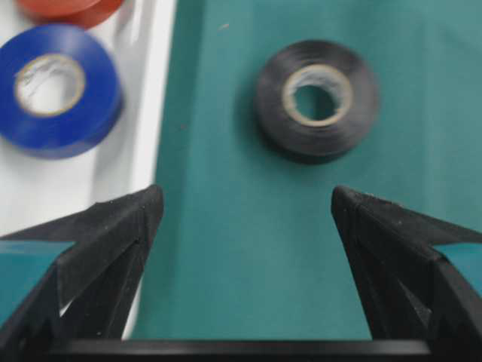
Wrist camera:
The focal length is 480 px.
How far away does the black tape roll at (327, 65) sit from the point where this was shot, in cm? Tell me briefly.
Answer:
From where the picture was taken, the black tape roll at (327, 65) is about 27.4cm away.
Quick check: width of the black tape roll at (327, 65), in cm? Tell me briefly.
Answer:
For the black tape roll at (327, 65), the width is 6.7cm.
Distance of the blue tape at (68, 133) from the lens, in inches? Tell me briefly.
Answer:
The blue tape at (68, 133) lies at roughly 10.1in from the camera.
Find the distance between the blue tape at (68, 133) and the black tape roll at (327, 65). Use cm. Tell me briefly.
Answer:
distance from the blue tape at (68, 133) to the black tape roll at (327, 65) is roughly 14.9cm
